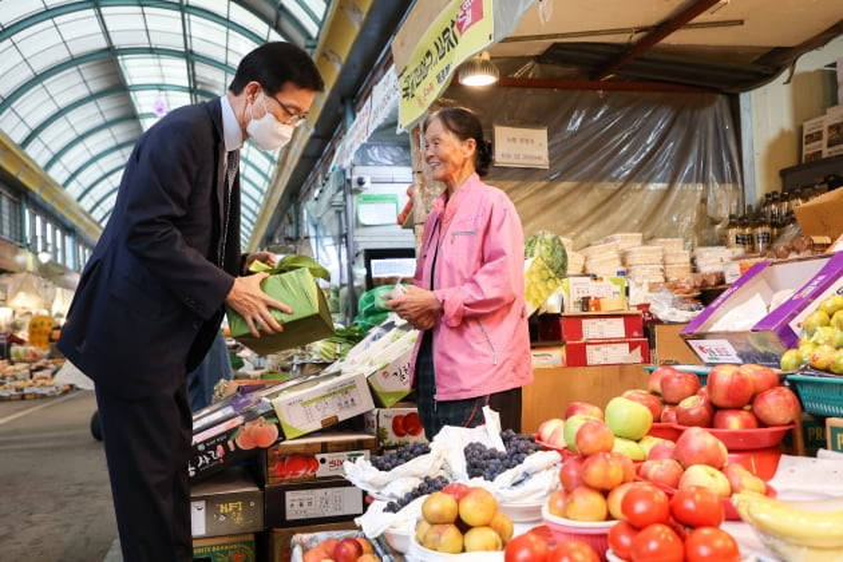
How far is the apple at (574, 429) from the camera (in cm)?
157.8
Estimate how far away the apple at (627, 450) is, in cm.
154.1
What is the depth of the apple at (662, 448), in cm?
148.3
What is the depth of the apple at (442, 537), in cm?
134.7
